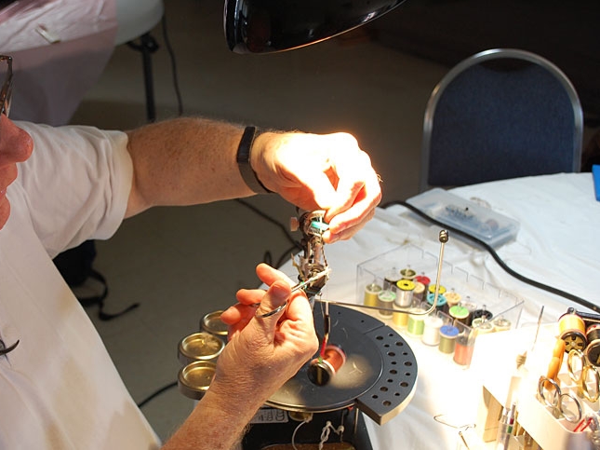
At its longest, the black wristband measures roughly 6.4 centimeters.
